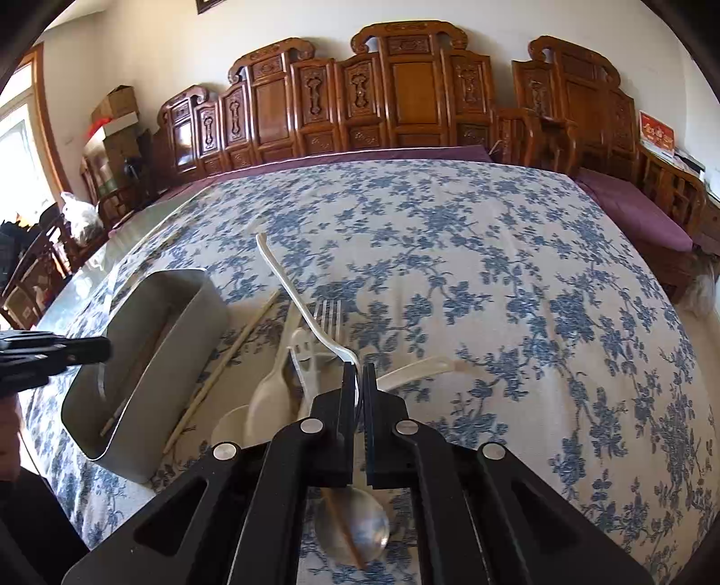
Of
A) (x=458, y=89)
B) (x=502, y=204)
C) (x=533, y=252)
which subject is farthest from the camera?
(x=458, y=89)

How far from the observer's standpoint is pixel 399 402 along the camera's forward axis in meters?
0.096

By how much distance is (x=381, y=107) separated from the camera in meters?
1.004

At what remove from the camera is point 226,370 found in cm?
21.9

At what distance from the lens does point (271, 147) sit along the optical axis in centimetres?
122.7

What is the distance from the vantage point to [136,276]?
0.382 metres

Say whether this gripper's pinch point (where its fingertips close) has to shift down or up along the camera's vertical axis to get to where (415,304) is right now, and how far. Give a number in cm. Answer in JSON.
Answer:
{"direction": "up", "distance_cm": 3.6}

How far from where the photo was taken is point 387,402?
9.5 centimetres

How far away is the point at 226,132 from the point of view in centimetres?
122.5

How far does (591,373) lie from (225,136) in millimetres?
1758

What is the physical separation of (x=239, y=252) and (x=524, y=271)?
362mm

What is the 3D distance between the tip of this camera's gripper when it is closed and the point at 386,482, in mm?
64

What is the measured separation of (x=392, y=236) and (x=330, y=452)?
28.6 cm

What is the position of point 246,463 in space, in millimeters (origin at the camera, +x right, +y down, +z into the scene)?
(-33, 47, 67)

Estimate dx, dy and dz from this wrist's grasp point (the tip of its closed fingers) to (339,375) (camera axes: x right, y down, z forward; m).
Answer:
(-0.015, 0.017, 0.073)

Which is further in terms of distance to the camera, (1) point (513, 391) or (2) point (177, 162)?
(2) point (177, 162)

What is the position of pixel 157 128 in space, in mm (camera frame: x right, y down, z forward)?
(-1436, -1255, 1277)

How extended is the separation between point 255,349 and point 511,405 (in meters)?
0.211

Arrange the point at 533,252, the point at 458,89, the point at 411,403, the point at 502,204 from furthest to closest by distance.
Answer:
the point at 458,89 → the point at 502,204 → the point at 533,252 → the point at 411,403

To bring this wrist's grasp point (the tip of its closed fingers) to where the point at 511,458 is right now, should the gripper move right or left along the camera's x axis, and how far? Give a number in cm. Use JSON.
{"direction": "right", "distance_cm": 4.2}

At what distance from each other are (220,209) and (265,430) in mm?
525

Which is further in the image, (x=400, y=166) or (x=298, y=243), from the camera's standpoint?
(x=400, y=166)

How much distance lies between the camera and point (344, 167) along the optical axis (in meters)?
0.575

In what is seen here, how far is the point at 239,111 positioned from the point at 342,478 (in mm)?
1675

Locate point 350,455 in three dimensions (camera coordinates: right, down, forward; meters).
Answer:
(-0.002, 0.045, 0.073)

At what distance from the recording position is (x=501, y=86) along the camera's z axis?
818 mm

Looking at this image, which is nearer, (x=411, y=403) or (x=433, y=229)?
(x=411, y=403)
